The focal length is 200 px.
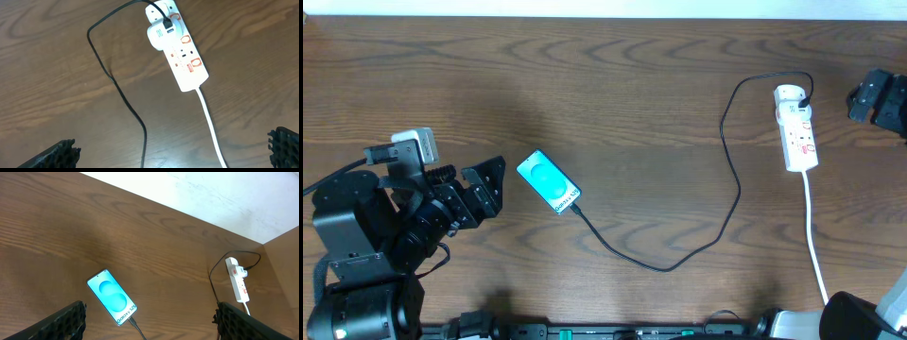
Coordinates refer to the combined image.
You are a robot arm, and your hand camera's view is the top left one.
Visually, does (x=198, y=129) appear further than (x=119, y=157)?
No

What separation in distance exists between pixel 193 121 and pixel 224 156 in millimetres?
94

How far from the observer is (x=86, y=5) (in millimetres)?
490

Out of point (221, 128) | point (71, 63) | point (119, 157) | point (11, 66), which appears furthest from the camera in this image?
point (11, 66)

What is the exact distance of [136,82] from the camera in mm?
453

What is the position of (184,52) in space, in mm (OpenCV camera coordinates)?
(73, -65, 407)

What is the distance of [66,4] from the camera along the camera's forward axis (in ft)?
1.645

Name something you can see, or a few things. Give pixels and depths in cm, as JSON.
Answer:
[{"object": "red switch", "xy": [195, 63], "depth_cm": 40.3}]

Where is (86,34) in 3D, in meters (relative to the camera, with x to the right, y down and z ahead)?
(-0.149, -0.119, 0.486)

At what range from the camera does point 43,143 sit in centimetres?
49.5

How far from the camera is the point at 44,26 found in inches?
20.12

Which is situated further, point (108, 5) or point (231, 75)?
point (108, 5)

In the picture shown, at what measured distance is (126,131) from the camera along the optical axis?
17.82 inches

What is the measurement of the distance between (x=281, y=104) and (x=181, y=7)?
29.7 centimetres

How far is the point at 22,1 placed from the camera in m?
0.527

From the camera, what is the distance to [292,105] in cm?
38.2

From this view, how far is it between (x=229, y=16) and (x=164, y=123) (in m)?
0.274

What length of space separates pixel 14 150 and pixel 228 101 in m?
0.518
